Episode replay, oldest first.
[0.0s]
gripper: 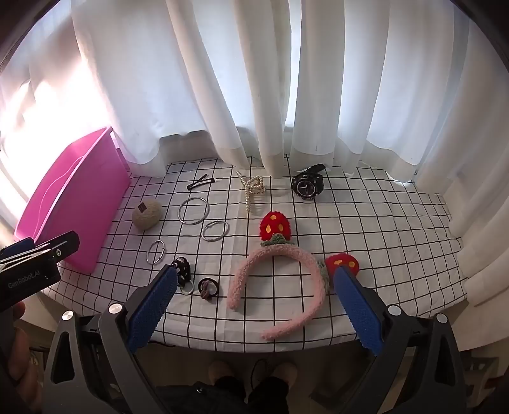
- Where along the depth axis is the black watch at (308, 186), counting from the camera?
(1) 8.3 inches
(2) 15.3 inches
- 2
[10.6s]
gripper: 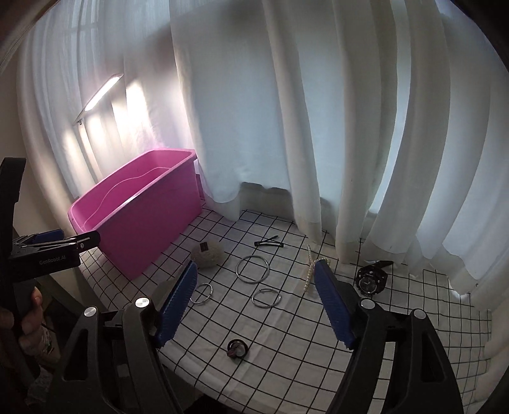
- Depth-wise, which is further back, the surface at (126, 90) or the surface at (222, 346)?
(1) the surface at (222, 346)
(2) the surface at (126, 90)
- 2
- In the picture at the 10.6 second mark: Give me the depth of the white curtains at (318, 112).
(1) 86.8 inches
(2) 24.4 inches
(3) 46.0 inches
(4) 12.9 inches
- 4
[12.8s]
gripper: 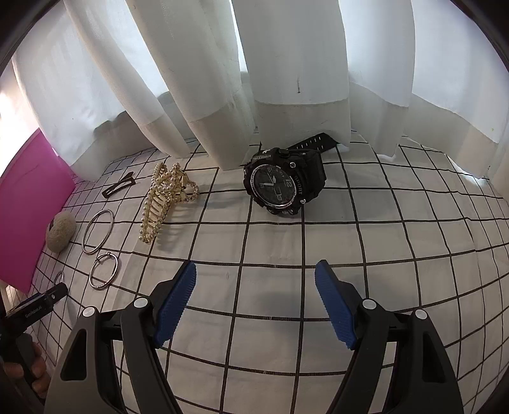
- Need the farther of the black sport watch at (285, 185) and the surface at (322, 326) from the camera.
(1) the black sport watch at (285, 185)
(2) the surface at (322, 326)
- 1
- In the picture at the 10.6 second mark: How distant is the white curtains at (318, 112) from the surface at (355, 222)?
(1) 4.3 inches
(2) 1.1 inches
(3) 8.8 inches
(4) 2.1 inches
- 3
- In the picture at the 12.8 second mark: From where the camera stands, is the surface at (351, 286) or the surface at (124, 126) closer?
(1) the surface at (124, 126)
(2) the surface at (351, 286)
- 2
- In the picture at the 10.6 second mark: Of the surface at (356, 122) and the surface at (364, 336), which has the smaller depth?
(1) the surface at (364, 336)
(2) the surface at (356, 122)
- 1
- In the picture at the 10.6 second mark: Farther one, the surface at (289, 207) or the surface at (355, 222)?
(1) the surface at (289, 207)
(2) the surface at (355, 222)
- 1
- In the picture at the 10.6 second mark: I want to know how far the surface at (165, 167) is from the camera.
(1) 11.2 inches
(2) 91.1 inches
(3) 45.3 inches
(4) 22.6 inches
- 4
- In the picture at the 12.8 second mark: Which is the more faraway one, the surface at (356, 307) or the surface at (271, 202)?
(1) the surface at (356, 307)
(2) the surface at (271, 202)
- 2
